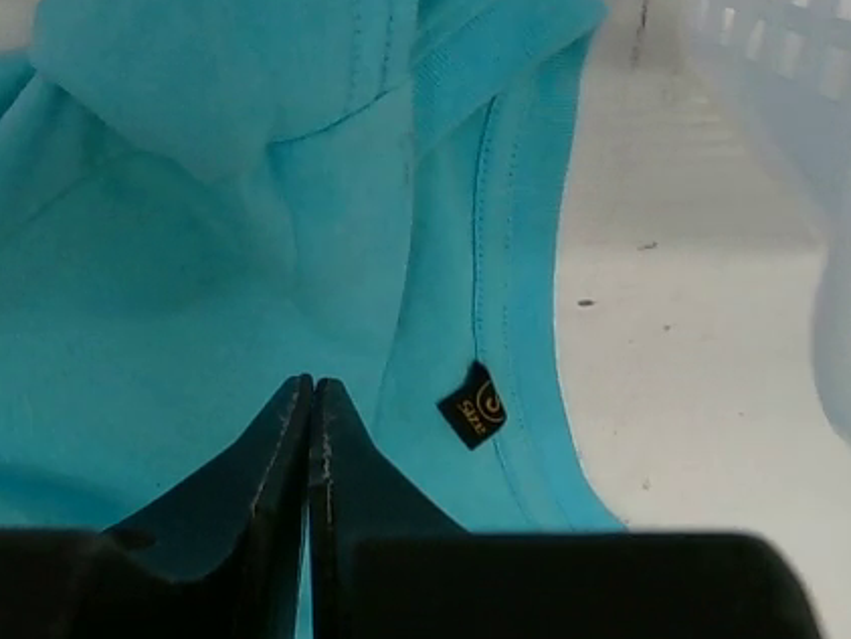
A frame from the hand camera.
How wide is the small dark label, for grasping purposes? 1.5 cm
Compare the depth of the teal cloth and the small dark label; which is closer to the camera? the teal cloth
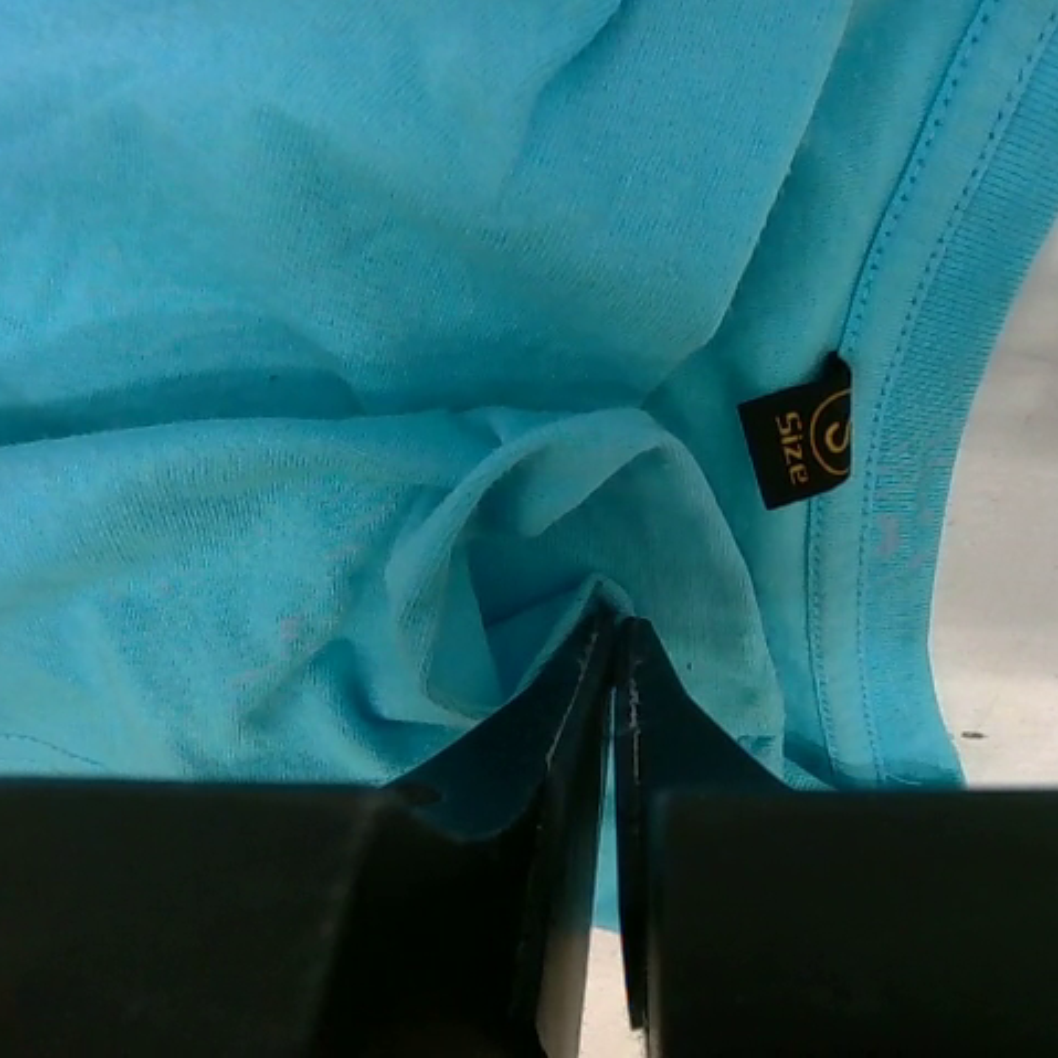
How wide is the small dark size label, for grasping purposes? 1.4 cm
